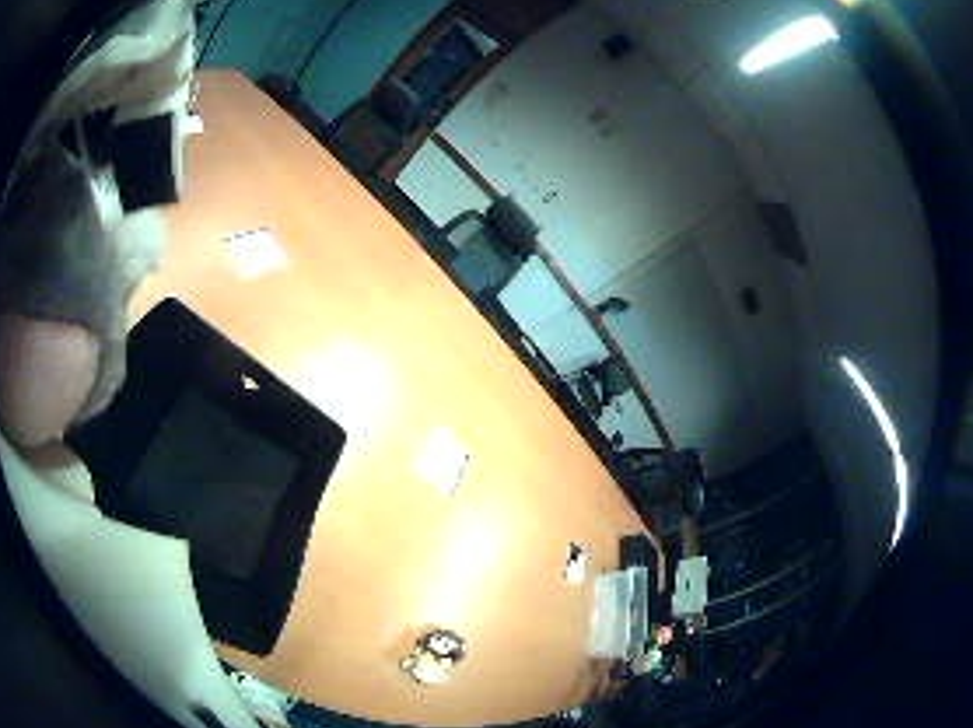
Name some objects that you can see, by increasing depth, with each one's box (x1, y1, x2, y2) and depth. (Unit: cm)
- fluorescent ceiling light: [224, 228, 287, 280]; 59.5 cm
- black office chair: [444, 196, 539, 301]; 136.2 cm

